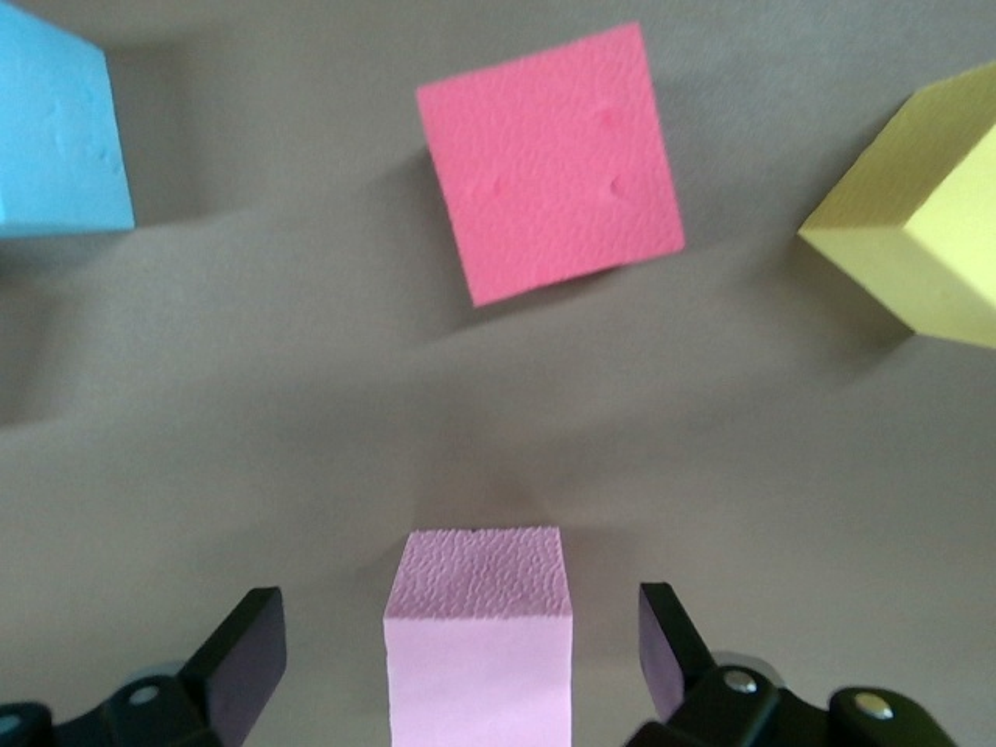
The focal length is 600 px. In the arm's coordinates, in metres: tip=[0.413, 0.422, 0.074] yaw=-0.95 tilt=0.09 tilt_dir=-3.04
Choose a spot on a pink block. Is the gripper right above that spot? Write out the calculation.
Pink block: at (478, 623)
Going straight down, the gripper lands at: (481, 487)
Error right in the picture ~ 0.003 m
Error up in the picture ~ -0.022 m
Picture right, in the arm's axes = (cos(yaw), sin(yaw)) = (cos(-0.95), sin(-0.95)) = (0.582, -0.813)
Picture up, in the arm's axes = (-sin(yaw), cos(yaw)) = (0.813, 0.582)
Move = error right * picture right + error up * picture up = 0.003 * (0.582, -0.813) + (-0.022) * (0.813, 0.582) = (-0.016, -0.015) m
Goal = tip + move = (0.413, 0.422) + (-0.016, -0.015) = (0.397, 0.407) m
Distance to move = sqrt((-0.016)**2 + (-0.015)**2) = 0.022 m
Lined up (within 0.02 m)? 0.022 >= 0.02, so no
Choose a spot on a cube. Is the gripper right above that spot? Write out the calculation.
Cube: at (64, 182)
Going straight down, the gripper lands at: (481, 487)
Error right in the picture ~ -0.126 m
Error up in the picture ~ 0.115 m
Picture right, in the arm's axes = (cos(yaw), sin(yaw)) = (cos(-0.95), sin(-0.95)) = (0.582, -0.813)
Picture up, in the arm's axes = (-sin(yaw), cos(yaw)) = (0.813, 0.582)
Move = error right * picture right + error up * picture up = -0.126 * (0.582, -0.813) + 0.115 * (0.813, 0.582) = (0.020, 0.169) m
Goal = tip + move = (0.413, 0.422) + (0.020, 0.169) = (0.433, 0.591) m
Distance to move = sqrt(0.020**2 + 0.169**2) = 0.170 m
Lined up (within 0.02 m)? 0.170 >= 0.02, so no
